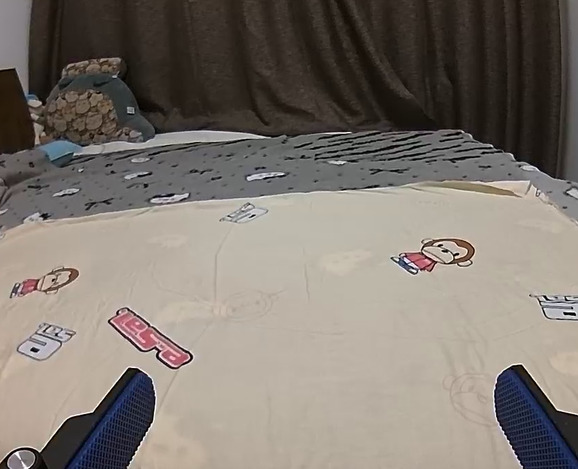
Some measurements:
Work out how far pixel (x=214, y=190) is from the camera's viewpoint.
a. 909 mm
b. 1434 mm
a
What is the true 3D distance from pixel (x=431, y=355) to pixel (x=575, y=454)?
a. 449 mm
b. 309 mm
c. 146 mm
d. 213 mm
b
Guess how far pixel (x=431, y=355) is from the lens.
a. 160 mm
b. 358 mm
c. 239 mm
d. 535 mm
b
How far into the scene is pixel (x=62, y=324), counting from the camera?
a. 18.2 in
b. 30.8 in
a
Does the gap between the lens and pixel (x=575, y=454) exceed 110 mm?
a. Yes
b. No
b
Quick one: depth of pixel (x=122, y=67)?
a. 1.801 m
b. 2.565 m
a
